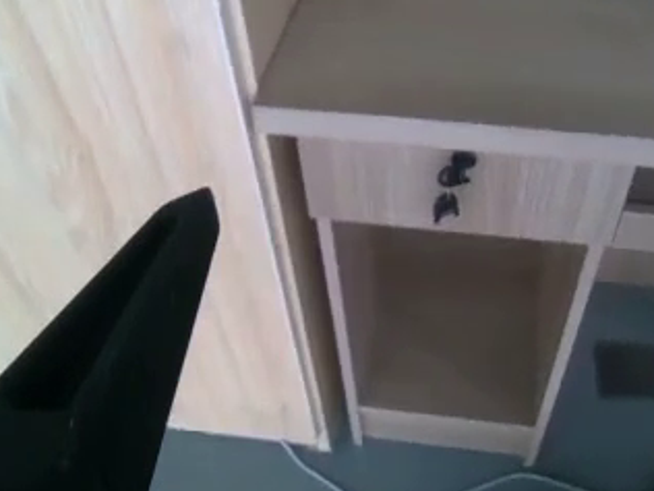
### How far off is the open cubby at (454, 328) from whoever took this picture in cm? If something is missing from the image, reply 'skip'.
93.4 cm

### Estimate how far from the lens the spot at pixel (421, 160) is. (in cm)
51.8 cm

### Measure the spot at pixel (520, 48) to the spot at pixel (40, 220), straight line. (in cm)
44.2 cm

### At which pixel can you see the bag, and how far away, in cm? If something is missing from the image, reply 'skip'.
skip

